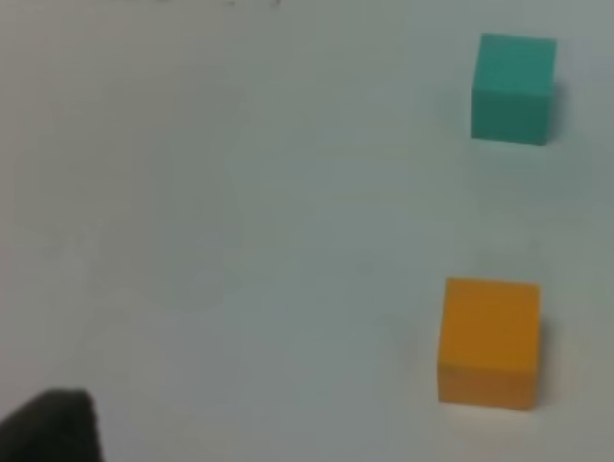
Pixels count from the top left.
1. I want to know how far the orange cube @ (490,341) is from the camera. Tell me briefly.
35.6 cm, roughly.
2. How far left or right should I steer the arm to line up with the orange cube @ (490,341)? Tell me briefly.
Approximately 3.6 cm right.
